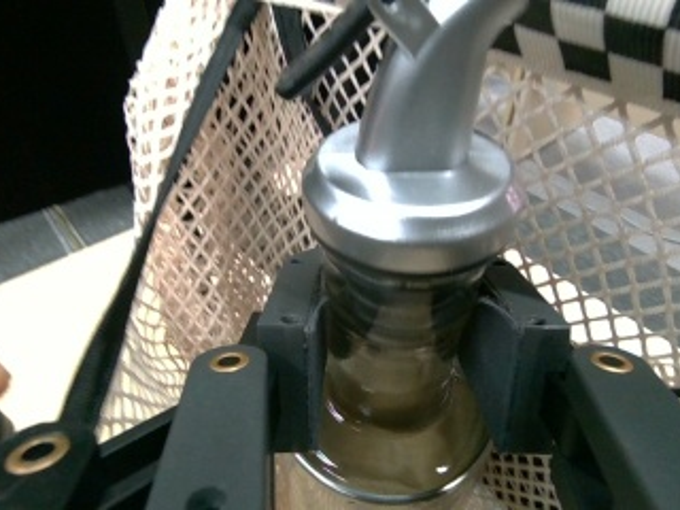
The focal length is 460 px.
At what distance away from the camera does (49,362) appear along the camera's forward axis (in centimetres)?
39.0

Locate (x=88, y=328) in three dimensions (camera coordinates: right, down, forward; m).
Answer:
(-0.225, 0.066, 0.417)

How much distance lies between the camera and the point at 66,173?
4.139ft

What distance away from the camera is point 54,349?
1.311 ft

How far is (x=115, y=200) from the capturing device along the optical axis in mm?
1392

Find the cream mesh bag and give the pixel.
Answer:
(636, 245)

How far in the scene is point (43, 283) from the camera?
452 mm

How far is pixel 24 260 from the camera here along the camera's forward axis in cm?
123.4

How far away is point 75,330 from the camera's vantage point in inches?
16.30

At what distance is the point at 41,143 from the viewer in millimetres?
1175

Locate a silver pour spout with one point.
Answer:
(411, 200)
